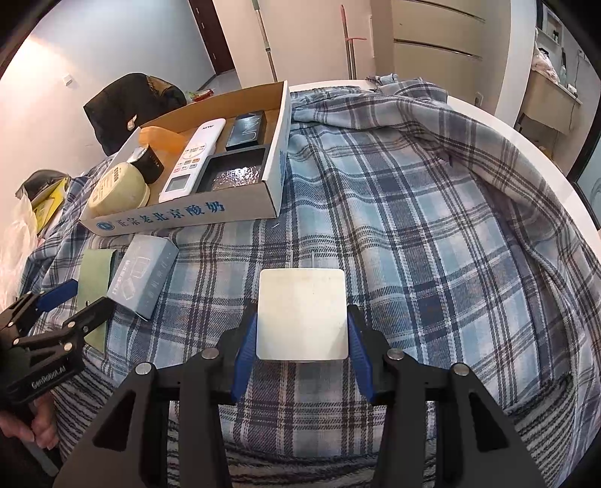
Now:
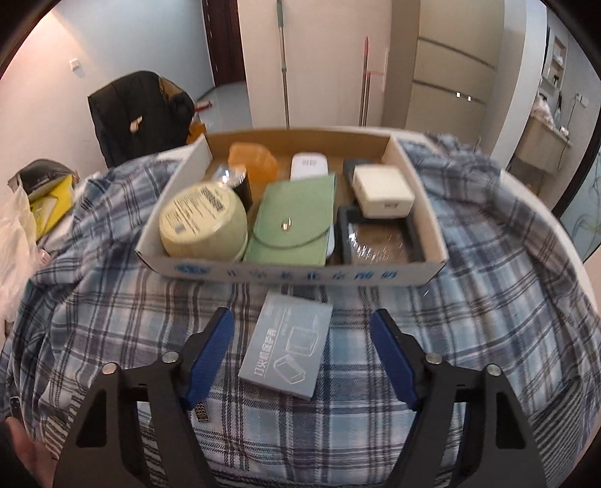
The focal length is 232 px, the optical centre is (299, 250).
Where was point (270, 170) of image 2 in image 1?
[176, 142]
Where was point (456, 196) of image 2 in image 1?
[367, 125]
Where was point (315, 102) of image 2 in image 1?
[304, 76]
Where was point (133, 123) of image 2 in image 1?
[129, 122]
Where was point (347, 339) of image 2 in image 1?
[185, 272]
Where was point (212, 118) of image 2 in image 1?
hidden
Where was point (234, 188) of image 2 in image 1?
[132, 162]
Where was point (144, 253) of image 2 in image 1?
[82, 220]
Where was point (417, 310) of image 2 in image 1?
[259, 244]
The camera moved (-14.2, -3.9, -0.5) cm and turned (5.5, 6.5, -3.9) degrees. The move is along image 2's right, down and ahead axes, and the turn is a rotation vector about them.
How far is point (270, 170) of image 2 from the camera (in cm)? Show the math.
Same point in image 1: (176, 142)
Lens distortion: too large to triangulate
Depth by eye ≈ 22.7 cm
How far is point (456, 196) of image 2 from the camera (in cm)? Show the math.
Same point in image 1: (367, 125)
Lens distortion: too large to triangulate
Depth by eye ≈ 23.4 cm
